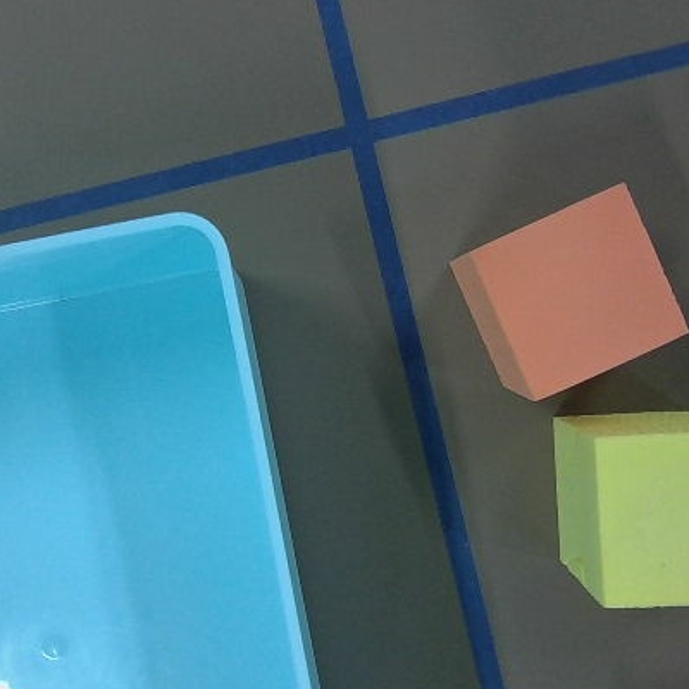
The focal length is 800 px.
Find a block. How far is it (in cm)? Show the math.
Pixel: (567, 295)
Opposite edges: (536, 221), (602, 370)
Apparent size = √((602 - 536)² + (370 - 221)²) = 163 px
True size ≈ 6.1 cm
Distance = focal length · true size / apparent size = 800 · 6.1 / 163 = 29.9 cm
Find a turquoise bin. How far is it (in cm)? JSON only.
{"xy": [35, 538], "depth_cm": 36.1}
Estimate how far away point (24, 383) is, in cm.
35.9
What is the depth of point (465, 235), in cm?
35.7
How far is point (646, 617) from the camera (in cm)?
36.0
